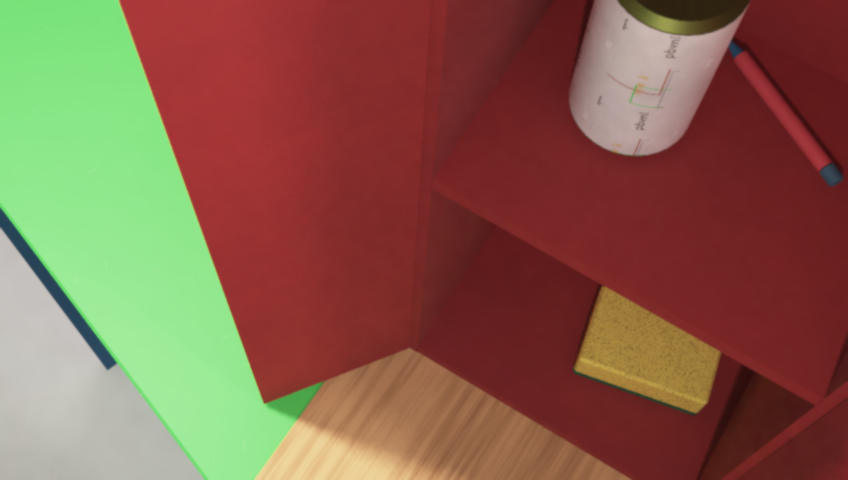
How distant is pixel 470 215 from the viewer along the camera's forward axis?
2.518 ft

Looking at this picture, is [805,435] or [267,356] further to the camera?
[267,356]

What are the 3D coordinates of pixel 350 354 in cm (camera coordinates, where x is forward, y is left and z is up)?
(82.6, 5.2, -8.1)

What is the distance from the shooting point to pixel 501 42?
58.2 cm

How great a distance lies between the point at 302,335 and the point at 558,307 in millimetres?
220

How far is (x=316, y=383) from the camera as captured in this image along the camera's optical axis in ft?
2.81

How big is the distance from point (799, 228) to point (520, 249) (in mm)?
319

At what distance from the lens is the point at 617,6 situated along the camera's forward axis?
51.1 cm

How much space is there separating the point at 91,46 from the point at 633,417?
0.53 m

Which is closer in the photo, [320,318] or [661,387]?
[320,318]

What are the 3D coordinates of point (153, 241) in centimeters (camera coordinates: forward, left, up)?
(90.2, 20.9, -0.1)

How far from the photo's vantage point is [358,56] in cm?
47.6

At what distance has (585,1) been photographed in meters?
0.65

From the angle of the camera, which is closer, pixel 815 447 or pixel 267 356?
pixel 815 447

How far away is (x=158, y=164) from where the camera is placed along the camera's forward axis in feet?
3.04

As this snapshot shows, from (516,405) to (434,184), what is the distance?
0.29 metres

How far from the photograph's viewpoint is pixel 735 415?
832mm
